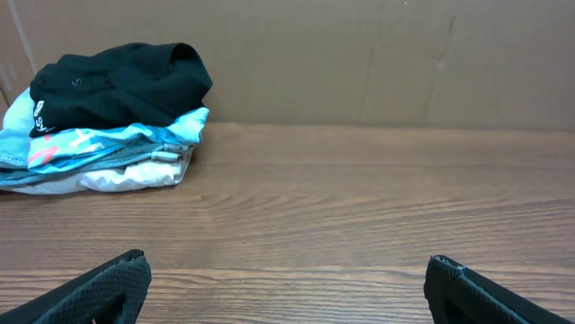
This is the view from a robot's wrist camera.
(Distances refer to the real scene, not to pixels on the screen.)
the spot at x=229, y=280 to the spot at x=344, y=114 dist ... 45 cm
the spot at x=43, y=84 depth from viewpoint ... 38 cm
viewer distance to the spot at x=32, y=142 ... 35 cm
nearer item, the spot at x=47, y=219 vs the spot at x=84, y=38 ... The spot at x=47, y=219
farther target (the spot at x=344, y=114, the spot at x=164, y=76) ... The spot at x=344, y=114
